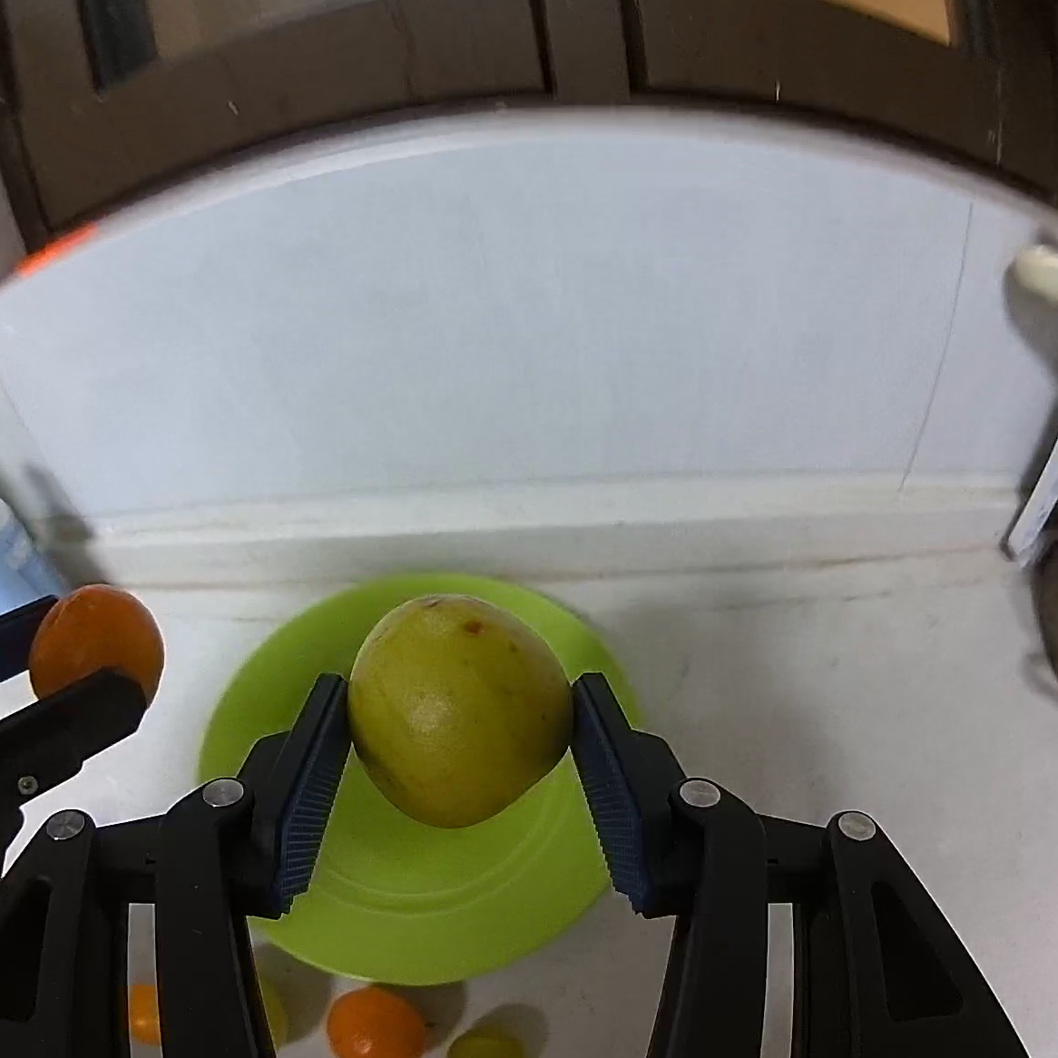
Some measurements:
- the yellow-green fruit at pixel x=459, y=721 width: 4 cm.
- depth reading for the counter at pixel x=816, y=692: 25 cm.
